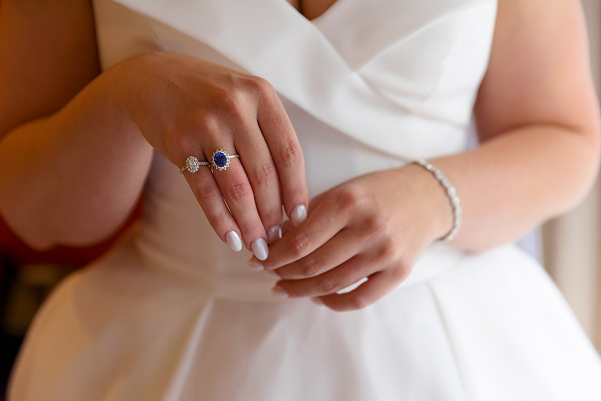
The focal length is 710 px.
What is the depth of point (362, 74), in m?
0.499
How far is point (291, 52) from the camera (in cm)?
48.1
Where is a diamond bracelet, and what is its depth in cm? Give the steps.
Location: (449, 195)
Edge pixels: (424, 159), (457, 231)
Apparent span = √((457 − 424)² + (231 − 159)²) = 79 px
True span ≈ 5.6 cm
Distance = focal length × true span ÷ apparent span = 710 × 5.6 ÷ 79 = 50.3 cm
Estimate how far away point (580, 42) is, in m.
0.572
